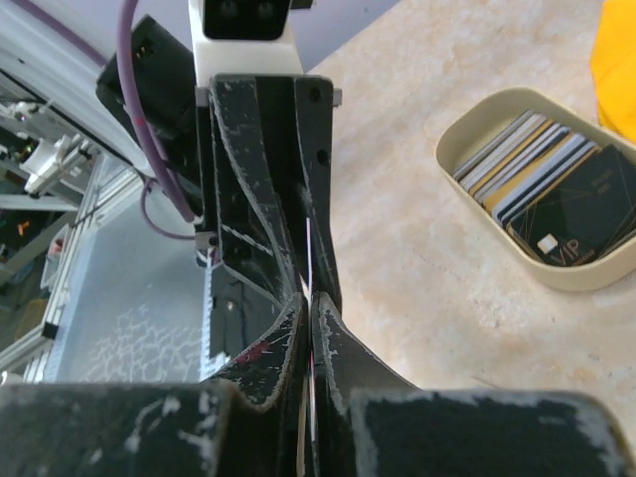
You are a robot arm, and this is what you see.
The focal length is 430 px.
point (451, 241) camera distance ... 38 cm
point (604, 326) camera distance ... 28 cm
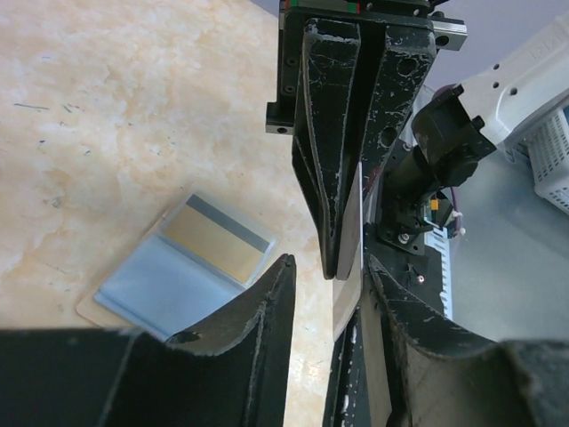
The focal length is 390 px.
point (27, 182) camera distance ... 33 cm
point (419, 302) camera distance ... 9 cm
